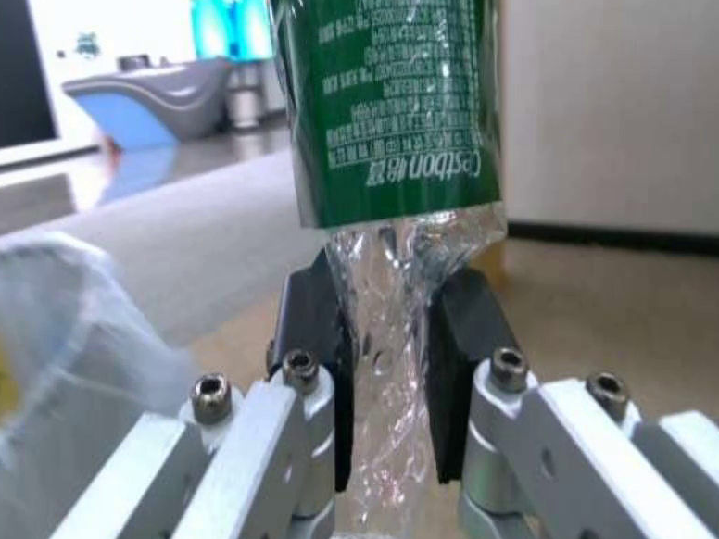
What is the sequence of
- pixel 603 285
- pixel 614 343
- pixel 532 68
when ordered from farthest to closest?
pixel 532 68 → pixel 603 285 → pixel 614 343

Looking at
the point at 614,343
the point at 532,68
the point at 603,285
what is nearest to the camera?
the point at 614,343

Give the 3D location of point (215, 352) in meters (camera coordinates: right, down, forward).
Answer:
(-0.344, 0.148, 1.055)

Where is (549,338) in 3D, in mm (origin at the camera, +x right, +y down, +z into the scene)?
(392, 107, 948)

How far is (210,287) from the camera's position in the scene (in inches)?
56.00

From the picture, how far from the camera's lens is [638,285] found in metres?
1.103

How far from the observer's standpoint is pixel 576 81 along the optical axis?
1.295 m

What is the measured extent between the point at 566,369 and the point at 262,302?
78.7 centimetres

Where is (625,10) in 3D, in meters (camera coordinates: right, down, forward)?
(0.694, -0.508, 1.201)

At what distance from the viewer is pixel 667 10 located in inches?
45.46

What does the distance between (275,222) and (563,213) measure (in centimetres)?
119.4

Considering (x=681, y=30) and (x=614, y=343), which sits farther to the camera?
(x=681, y=30)

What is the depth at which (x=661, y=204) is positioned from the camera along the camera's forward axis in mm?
1240

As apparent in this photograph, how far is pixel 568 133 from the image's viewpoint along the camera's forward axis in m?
1.334

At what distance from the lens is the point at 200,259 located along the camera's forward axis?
5.513 feet

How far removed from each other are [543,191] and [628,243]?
0.255 m

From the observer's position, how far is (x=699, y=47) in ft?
3.726

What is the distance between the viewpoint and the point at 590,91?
1.283 m

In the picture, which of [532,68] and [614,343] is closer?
[614,343]

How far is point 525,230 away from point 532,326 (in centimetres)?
51.7

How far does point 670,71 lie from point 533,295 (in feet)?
1.854

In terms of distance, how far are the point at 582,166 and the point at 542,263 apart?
9.91 inches

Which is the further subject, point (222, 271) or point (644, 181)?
point (222, 271)
